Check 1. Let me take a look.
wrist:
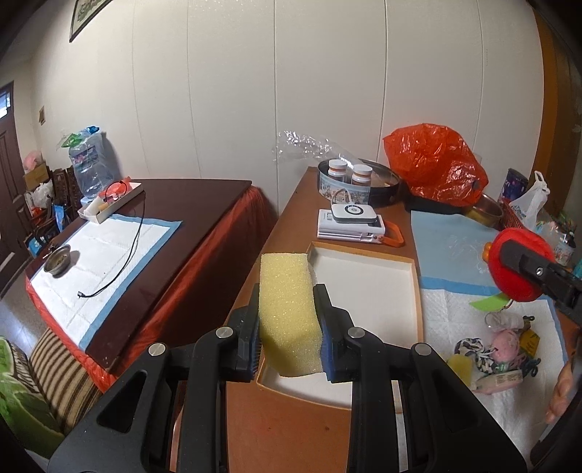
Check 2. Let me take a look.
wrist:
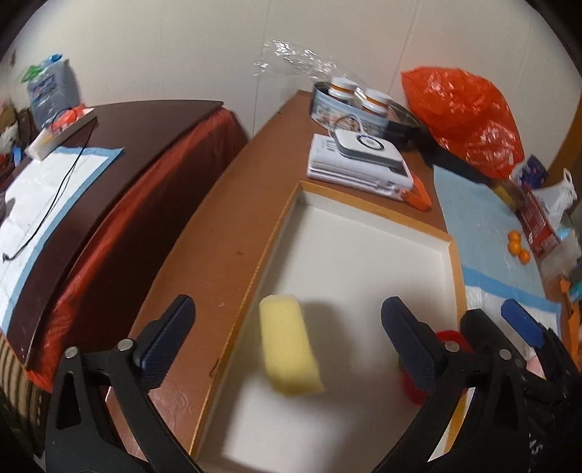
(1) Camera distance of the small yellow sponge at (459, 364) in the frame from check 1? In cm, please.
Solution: 21.1 centimetres
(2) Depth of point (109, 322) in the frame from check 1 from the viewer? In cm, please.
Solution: 36.5 centimetres
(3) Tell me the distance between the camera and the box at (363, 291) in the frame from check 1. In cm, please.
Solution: 37.2 centimetres
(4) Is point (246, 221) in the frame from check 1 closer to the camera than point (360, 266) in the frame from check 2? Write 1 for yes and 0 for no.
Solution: 0
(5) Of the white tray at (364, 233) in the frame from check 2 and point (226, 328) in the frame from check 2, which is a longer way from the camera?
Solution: the white tray at (364, 233) in the frame from check 2
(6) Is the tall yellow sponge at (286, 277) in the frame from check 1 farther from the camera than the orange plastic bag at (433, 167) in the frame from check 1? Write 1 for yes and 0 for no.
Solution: 0
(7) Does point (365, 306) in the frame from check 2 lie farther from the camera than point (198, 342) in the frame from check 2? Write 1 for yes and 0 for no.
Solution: 1
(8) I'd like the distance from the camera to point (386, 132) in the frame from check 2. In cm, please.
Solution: 36.1 centimetres
